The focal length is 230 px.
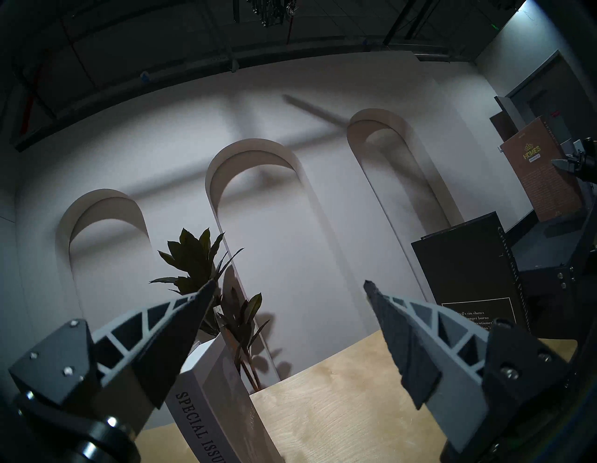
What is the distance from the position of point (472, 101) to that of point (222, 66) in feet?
11.198

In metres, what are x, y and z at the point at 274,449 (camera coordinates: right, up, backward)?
(-0.030, -0.362, -0.315)

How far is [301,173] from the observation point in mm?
1927

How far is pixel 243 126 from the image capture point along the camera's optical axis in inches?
73.71

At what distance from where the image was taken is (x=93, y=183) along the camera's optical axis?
1.561 metres

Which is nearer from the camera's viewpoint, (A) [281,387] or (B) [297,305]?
(A) [281,387]

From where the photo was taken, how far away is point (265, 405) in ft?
1.848

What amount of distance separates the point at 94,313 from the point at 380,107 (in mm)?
3133

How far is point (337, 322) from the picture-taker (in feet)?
5.833

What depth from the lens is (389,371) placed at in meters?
0.499

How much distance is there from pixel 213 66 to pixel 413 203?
7.684 feet

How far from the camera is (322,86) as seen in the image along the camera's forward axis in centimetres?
210.9

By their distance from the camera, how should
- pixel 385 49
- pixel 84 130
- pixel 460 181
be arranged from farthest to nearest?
pixel 385 49 → pixel 460 181 → pixel 84 130

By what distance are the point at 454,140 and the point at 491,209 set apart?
82.7 centimetres

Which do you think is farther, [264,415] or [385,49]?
[385,49]

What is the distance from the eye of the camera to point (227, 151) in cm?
185.2

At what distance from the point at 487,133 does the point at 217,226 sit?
3.644m

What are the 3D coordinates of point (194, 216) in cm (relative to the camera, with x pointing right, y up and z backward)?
(-71.5, 9.5, -162.6)

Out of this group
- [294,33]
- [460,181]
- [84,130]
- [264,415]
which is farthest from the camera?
[294,33]

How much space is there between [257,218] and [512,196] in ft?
10.590

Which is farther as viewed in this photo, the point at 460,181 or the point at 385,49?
the point at 385,49

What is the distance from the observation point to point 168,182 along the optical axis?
1.658 metres

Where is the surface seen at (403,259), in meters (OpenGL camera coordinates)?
(0.899, -0.238, -1.789)
